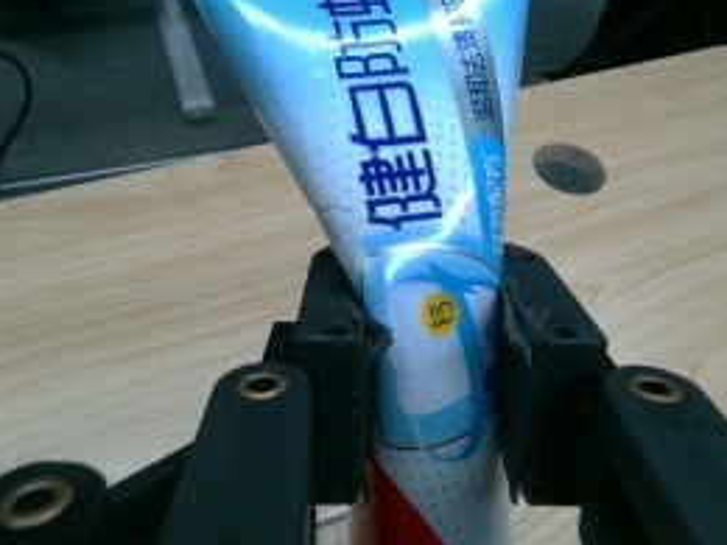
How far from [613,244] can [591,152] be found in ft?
0.266

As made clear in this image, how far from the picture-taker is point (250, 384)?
0.073 m

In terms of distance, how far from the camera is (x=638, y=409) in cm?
6.7

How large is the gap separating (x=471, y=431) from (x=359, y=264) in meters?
0.029

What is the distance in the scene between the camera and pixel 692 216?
1.266 ft

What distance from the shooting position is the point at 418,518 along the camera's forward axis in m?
0.087

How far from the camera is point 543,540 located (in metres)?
0.259

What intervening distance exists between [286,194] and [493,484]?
0.294 m

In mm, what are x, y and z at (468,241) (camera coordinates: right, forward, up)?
(16, 91, 5)

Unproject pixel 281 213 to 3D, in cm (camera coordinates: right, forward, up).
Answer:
(-4.8, 35.7, 3.5)

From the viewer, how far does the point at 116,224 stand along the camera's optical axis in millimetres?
341

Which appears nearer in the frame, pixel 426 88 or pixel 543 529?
pixel 426 88

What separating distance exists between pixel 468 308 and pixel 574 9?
203.5 cm

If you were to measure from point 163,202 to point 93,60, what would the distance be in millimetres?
1293

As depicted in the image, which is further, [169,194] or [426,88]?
[169,194]

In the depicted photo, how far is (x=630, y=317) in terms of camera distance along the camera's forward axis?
0.336 m

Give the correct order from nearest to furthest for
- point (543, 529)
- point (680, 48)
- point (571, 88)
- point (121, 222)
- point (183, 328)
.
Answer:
point (543, 529) < point (183, 328) < point (121, 222) < point (571, 88) < point (680, 48)

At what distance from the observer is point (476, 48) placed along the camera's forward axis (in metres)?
0.093

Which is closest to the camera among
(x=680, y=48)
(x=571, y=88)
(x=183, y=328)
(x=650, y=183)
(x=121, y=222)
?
(x=183, y=328)

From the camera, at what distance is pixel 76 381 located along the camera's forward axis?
28.5cm

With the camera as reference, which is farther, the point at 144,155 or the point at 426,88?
the point at 144,155

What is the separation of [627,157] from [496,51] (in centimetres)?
36.2

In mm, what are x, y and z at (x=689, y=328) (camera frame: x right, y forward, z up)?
(180, 334, -31)
